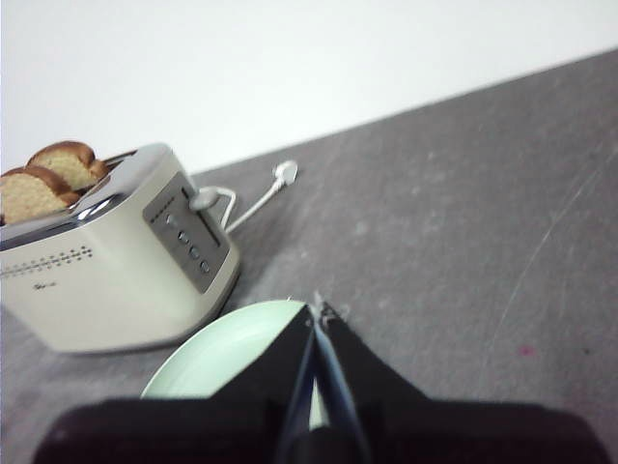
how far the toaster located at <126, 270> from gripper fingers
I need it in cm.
approx. 31.7 centimetres

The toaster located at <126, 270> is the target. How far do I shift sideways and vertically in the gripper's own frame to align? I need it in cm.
17.3 centimetres left / 10.5 centimetres down

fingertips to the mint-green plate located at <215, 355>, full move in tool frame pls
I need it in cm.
9.5 centimetres left / 18.8 centimetres down / 22.8 centimetres forward

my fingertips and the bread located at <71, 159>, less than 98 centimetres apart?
yep

